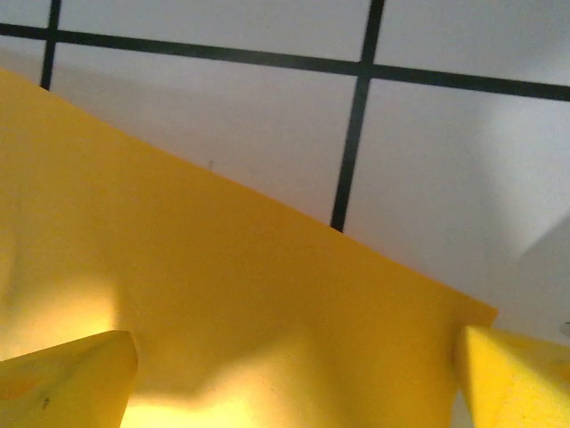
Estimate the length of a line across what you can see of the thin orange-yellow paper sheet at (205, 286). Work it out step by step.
Actual size ≈ 7.0 cm
Edge pixels: (153, 395), (251, 191)
Apparent size = sqrt((251 - 153)^2 + (395 - 191)^2) = 226 px
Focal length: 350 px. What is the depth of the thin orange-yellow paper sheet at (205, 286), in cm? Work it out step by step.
Depth = focal length * actual size / apparent size = 350 * 7.0 / 226 = 10.8 cm
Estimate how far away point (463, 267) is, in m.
0.09
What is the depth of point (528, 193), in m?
0.09
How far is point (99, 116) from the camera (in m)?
0.11
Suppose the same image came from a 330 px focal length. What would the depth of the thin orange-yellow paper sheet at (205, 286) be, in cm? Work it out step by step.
Depth = focal length * actual size / apparent size = 330 * 7.0 / 226 = 10.2 cm
